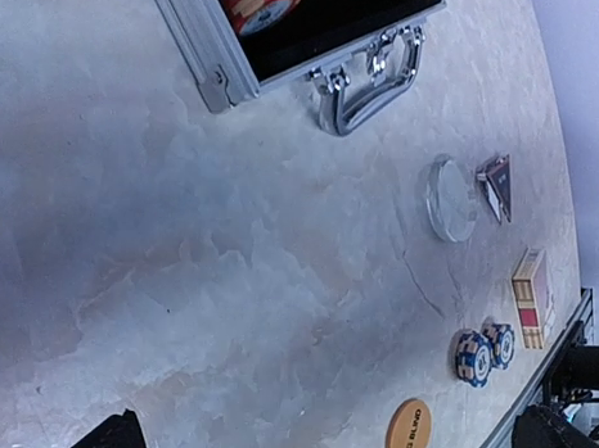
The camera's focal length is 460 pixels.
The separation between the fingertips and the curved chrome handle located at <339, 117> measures 163mm.
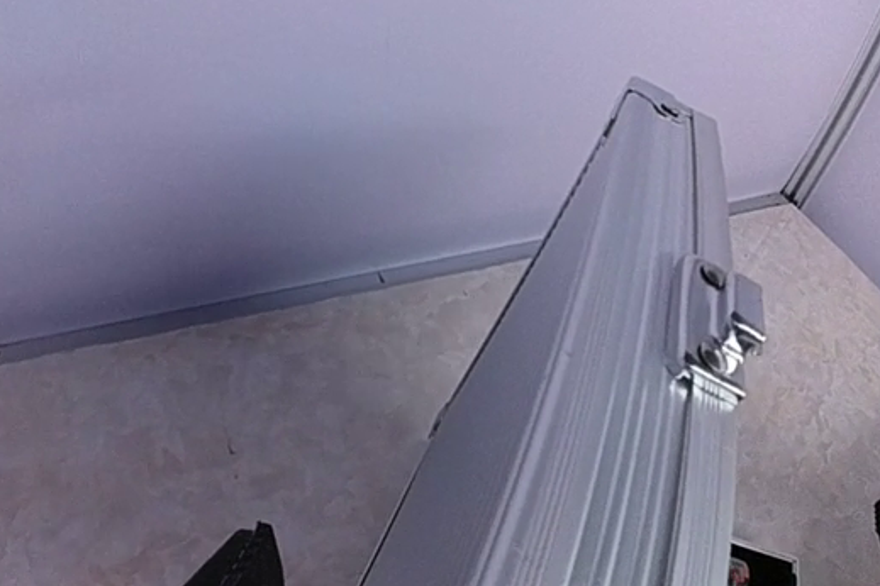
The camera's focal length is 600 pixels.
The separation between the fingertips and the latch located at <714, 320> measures 61mm.
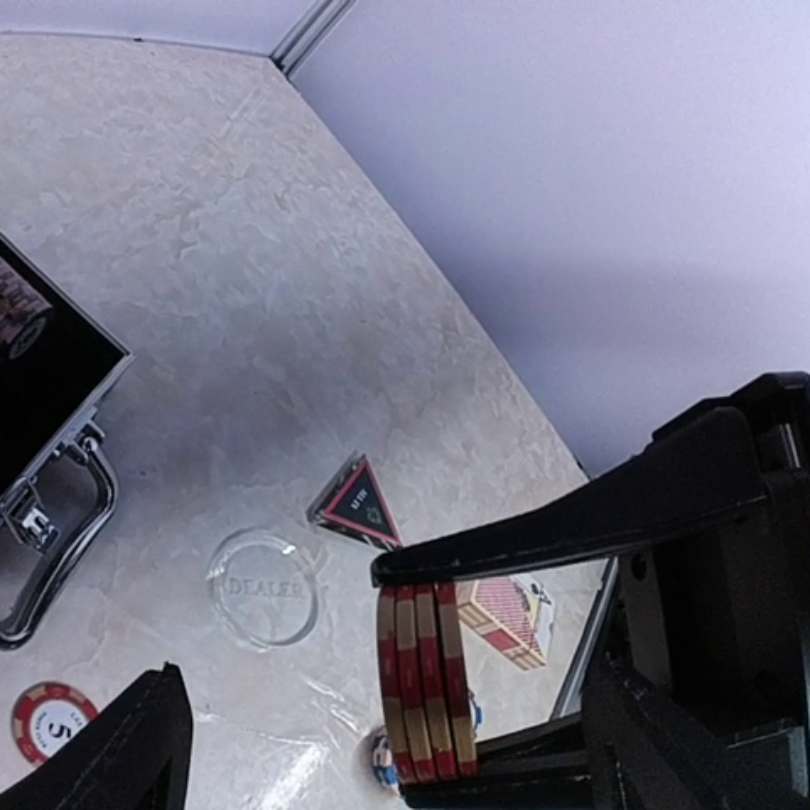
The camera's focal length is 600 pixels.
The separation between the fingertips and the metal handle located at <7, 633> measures 184mm.
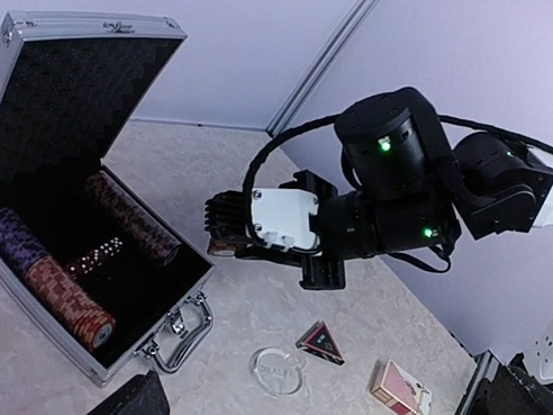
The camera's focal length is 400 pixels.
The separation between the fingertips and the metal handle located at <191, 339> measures 334mm.
